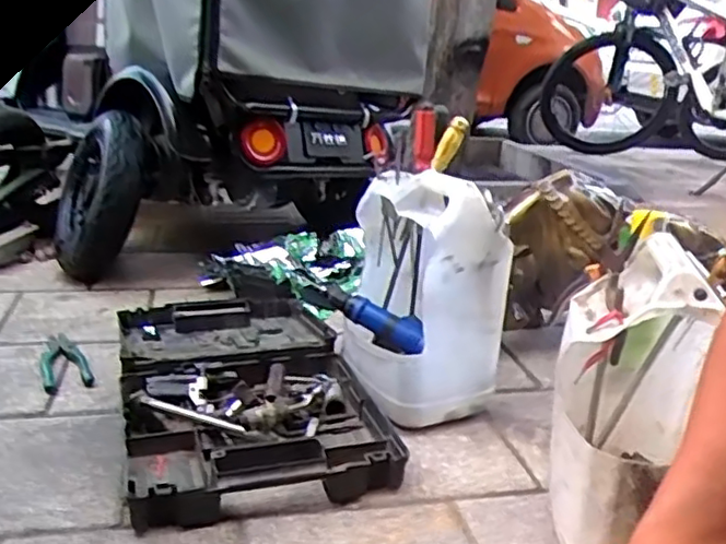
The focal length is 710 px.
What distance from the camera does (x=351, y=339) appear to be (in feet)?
3.52

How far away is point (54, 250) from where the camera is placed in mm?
1469

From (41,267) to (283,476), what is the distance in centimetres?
89.5

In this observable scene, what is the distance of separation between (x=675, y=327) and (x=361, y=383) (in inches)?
17.84

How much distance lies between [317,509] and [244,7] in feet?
3.26

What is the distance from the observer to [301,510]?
81.6cm

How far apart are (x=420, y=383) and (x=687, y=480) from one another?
1.985 feet

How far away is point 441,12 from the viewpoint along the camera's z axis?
2402 mm

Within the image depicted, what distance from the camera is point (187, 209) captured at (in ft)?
5.15

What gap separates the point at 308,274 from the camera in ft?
4.77

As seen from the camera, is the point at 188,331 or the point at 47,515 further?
the point at 188,331

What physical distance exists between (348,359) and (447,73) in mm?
1814

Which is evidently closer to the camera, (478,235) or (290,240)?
(478,235)

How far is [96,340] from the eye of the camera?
1.17 m

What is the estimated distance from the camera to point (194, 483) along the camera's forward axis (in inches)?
32.77

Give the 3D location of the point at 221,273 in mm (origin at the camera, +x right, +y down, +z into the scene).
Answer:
(-280, 3, 1395)

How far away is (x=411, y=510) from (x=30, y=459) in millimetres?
464

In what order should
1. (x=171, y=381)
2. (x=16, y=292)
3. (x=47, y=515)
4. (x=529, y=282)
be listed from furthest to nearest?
(x=16, y=292) → (x=529, y=282) → (x=171, y=381) → (x=47, y=515)

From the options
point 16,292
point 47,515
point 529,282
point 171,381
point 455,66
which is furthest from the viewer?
point 455,66

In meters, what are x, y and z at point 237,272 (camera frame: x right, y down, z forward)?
(-0.242, 0.001, 1.369)

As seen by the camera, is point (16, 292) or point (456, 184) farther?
point (16, 292)

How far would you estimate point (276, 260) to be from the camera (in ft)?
4.58

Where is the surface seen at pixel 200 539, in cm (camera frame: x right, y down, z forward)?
(-17.4, 28.6, 75.6)
